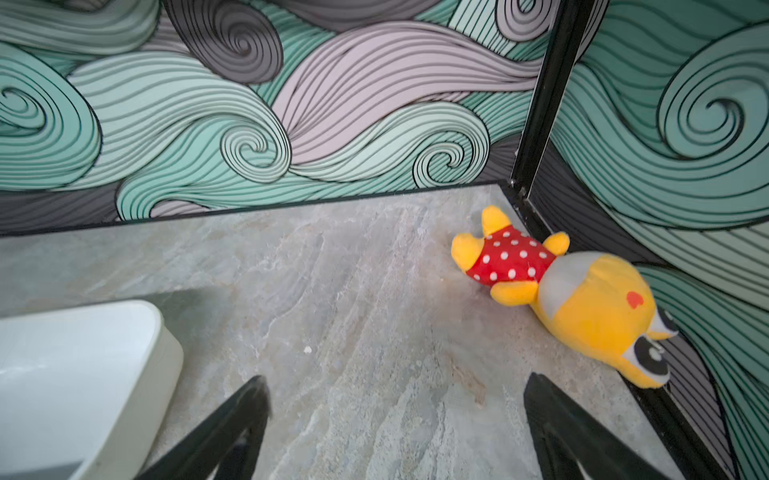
remaining stroke from the gripper tips to the yellow plush toy @ <583, 303>:
13.2 centimeters.
left or right from the jaws to the yellow plush toy @ <583, 303>:
Right.
